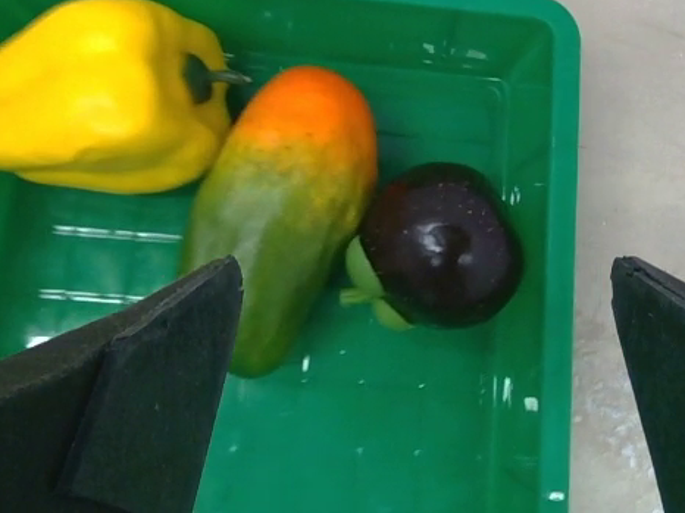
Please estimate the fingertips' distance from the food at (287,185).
about 100 millimeters

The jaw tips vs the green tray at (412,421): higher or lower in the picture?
higher

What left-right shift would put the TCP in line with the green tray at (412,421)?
left: 8 millimeters

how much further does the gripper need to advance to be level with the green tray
about 25 millimeters

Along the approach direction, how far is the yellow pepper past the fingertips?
about 79 millimeters

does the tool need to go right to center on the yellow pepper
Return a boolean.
false

